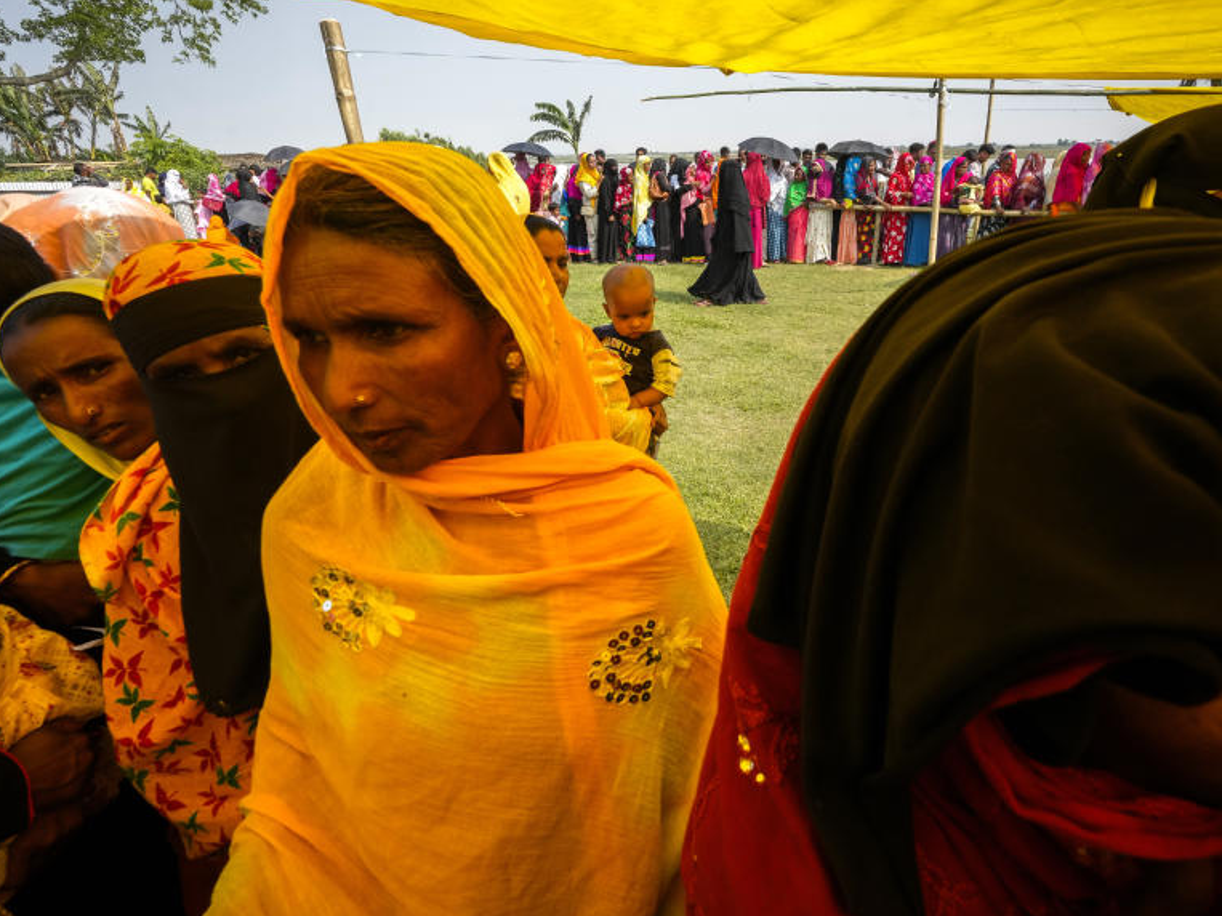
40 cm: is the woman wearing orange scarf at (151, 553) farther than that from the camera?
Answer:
Yep
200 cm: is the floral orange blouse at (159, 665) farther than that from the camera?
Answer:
Nope
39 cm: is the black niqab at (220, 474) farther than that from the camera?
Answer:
Yep
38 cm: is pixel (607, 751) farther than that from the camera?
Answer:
Yep
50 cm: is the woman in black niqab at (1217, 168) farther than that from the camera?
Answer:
Yep
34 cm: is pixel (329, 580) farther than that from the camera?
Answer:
Yep
